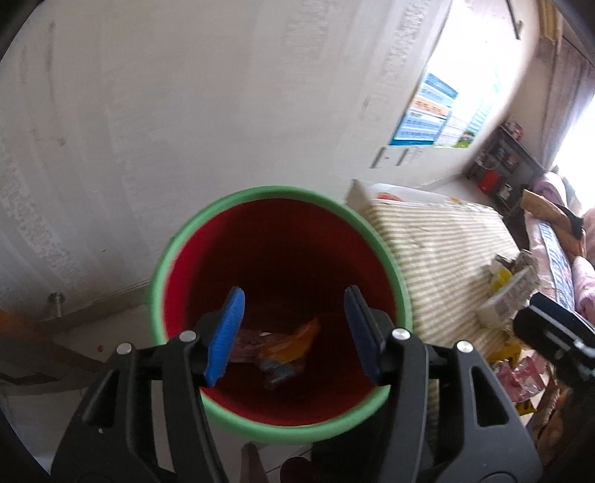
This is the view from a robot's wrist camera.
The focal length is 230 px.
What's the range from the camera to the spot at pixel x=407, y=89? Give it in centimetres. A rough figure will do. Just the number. 48
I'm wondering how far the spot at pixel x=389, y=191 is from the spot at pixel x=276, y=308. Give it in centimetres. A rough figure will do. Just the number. 27
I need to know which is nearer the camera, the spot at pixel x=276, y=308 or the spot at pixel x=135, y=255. spot at pixel x=276, y=308
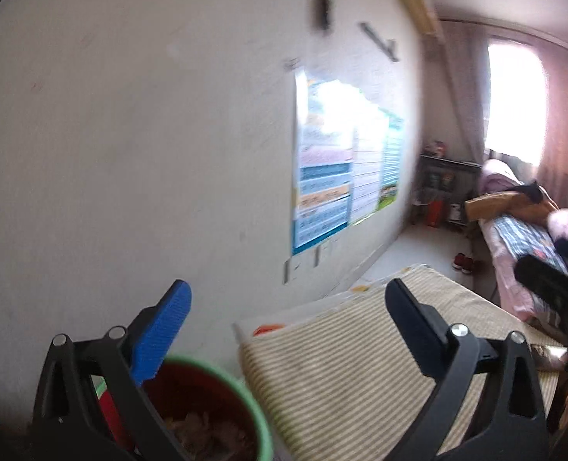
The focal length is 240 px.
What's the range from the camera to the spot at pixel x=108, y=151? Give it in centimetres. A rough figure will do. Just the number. 30
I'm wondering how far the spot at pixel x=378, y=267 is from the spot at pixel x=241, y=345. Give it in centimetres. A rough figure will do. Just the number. 131
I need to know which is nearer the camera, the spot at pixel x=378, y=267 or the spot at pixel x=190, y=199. spot at pixel x=190, y=199
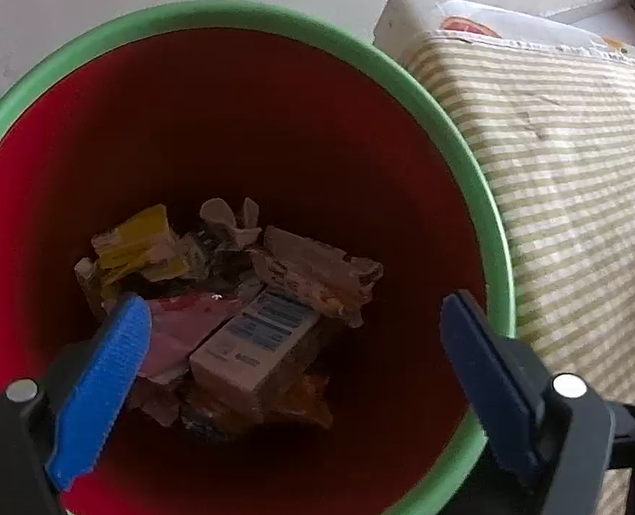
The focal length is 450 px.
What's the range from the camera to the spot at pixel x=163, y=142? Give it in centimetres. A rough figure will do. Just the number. 25
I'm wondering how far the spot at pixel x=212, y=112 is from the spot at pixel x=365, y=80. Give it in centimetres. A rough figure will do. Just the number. 9
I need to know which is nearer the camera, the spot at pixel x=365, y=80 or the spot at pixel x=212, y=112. spot at pixel x=365, y=80
